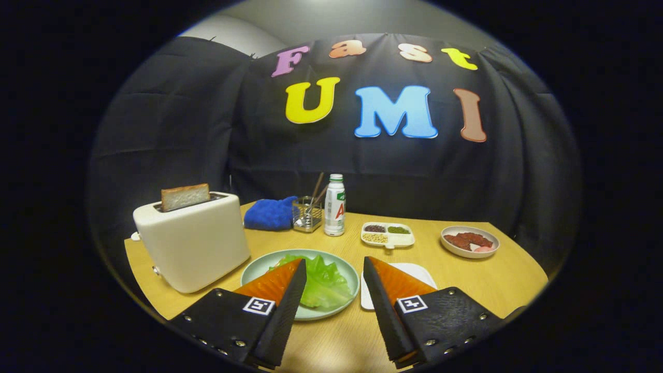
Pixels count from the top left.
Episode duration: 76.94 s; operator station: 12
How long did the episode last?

76.94 s

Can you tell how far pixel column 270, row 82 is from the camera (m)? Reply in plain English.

Somewhere near 0.804 metres.

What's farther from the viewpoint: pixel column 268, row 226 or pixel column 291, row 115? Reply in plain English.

Farther: pixel column 291, row 115

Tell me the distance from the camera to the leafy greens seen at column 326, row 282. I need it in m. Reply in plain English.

About 0.248 metres from the camera.

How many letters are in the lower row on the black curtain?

There are three letters in the lower row.

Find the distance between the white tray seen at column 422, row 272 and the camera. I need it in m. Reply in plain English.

Its depth is about 0.293 metres.

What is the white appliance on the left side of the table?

It is a toaster.

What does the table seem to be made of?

Light-colored wood

